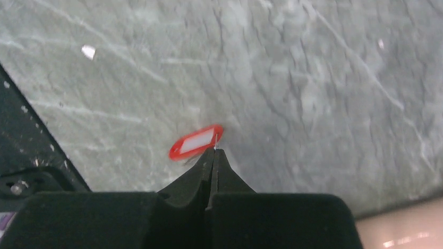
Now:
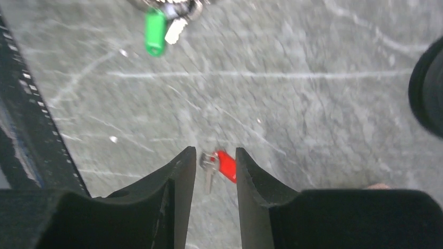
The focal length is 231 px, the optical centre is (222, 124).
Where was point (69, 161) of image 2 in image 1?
[9, 85]
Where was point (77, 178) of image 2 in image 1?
[28, 113]
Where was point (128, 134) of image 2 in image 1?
[118, 44]
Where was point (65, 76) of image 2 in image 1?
out of view
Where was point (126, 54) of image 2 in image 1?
out of view
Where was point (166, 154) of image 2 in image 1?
[189, 88]
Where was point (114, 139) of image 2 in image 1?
[91, 53]
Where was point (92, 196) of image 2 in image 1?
[59, 142]
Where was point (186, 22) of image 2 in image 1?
out of view
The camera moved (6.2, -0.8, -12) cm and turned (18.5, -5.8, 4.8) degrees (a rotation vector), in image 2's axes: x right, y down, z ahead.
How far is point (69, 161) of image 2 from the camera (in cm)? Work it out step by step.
In image 1: (9, 85)
Lens distortion: small
Without the rotation = (9, 85) rotated by (-18.5, 5.8, -4.8) degrees = (48, 176)
Disparity in x = 48 - 69 = -21 px
Pixels from centre = 48 - 222 = -174 px
Depth = (focal length * move right - pixels from centre * move ahead) / disparity = (231 * 6.2 - (-174) * (-12)) / (-21) = (1432.2 - 2088) / (-21) = -655.8 / (-21) = 31.2 cm
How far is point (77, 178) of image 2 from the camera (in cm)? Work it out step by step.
In image 1: (28, 113)
Lens distortion: small
Without the rotation = (28, 113) rotated by (-18.5, 5.8, -4.8) degrees = (60, 202)
Disparity in y = 202 - 178 = 24 px
Pixels from centre = 202 - 124 = 78 px
Depth = (focal length * move down - pixels from centre * move ahead) / disparity = (231 * (-0.8) - 78 * (-12)) / 24 = (-184.8 - (-936)) / 24 = 751.2 / 24 = 31.3 cm
